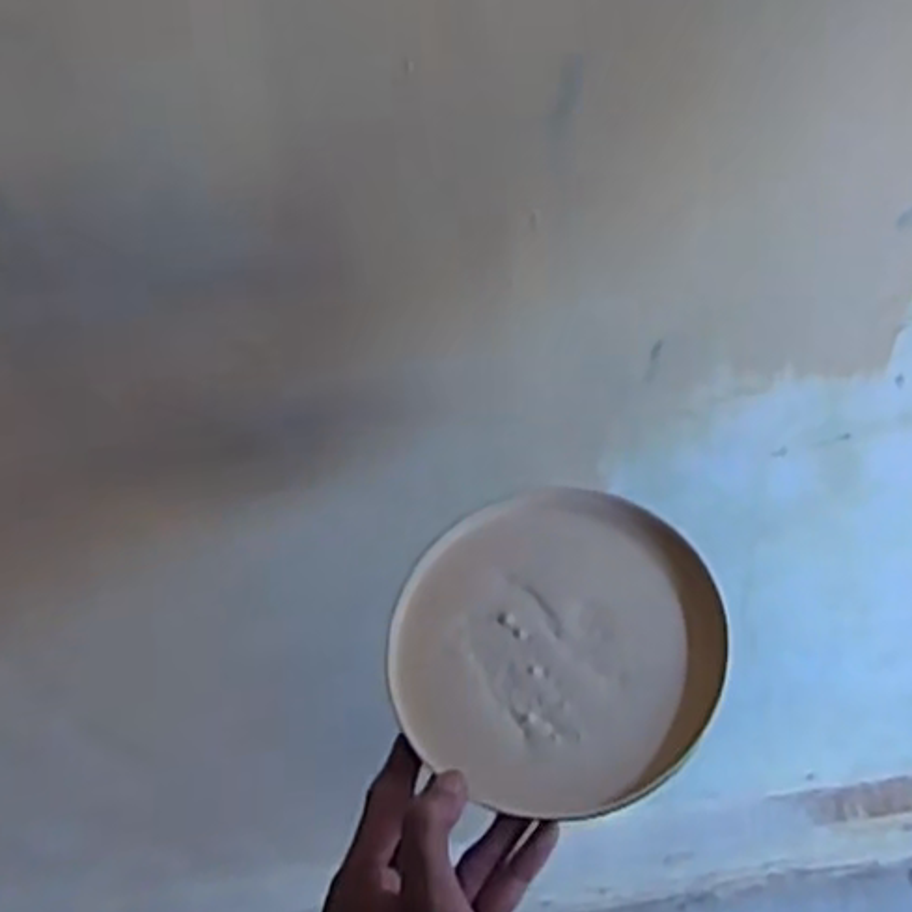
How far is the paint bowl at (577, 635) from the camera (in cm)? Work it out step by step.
Opposite edges: (386, 654), (728, 654)
Physical span ≈ 15.3 cm
Span in pixels = 728 − 386 = 342 px
Focal length ≈ 1140 px
Depth = focal length × physical span / span in pixels = 1140 × 15.3 / 342 = 51.0 cm
